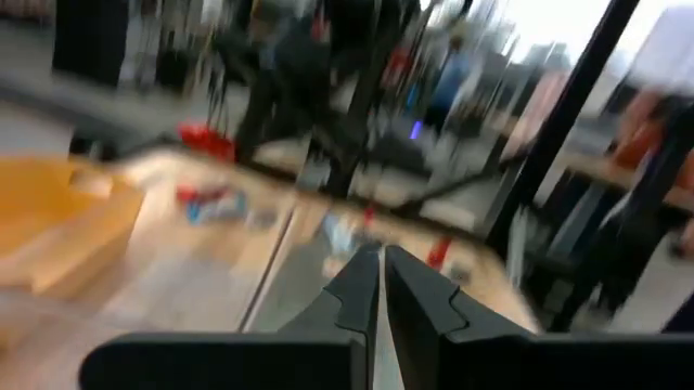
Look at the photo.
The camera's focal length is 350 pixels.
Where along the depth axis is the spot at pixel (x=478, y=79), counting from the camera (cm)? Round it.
310 cm

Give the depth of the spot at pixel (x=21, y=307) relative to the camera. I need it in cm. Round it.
25 cm

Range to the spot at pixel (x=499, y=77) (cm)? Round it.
309 cm

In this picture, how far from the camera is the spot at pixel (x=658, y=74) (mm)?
2771 mm

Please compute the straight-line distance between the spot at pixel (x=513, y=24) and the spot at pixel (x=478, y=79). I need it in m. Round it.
0.51 m

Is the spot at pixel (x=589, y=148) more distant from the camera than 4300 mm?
no

